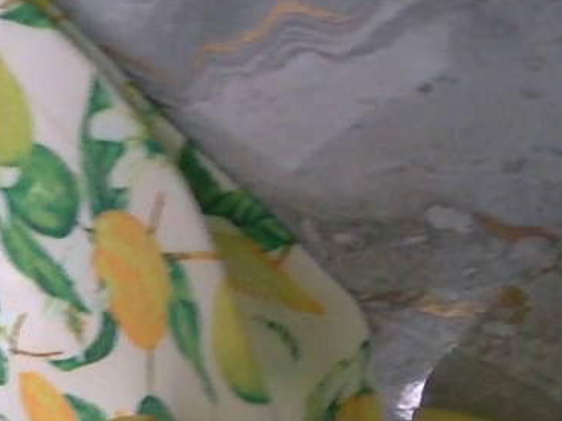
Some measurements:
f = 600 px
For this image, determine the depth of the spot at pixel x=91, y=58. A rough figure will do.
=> About 0.09 metres
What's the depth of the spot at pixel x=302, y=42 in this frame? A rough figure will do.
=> About 0.08 metres
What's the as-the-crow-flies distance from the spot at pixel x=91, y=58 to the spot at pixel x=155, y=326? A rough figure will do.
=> About 0.04 metres
